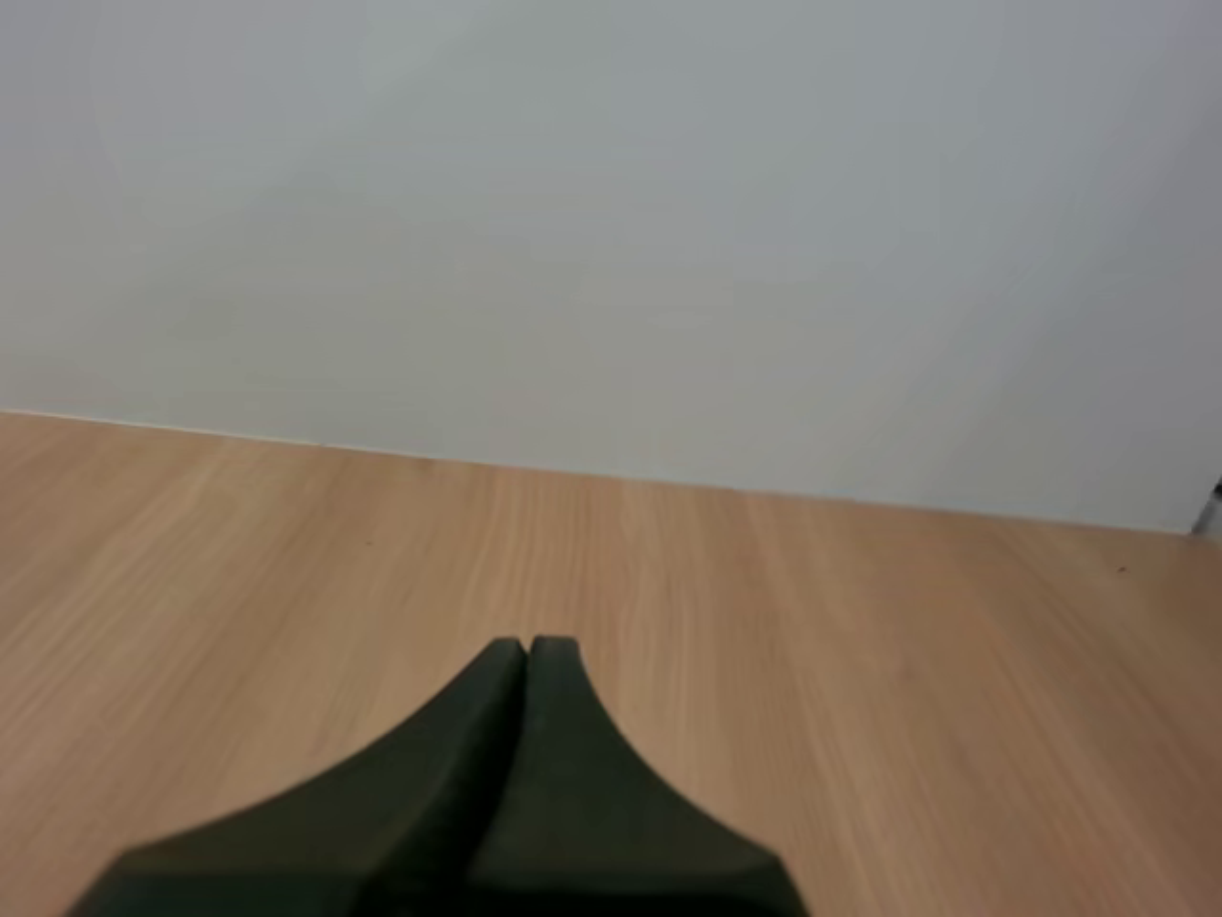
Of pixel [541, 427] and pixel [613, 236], pixel [541, 427] is lower.
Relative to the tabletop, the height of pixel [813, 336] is 11.0 cm.
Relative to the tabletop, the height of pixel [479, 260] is 13.2 cm.
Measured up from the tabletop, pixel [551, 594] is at 0.0 cm.
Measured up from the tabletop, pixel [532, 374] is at 6.4 cm.
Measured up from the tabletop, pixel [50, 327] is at 5.8 cm.
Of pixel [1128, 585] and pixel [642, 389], pixel [642, 389] is higher.
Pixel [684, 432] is 3.7 cm above the tabletop.
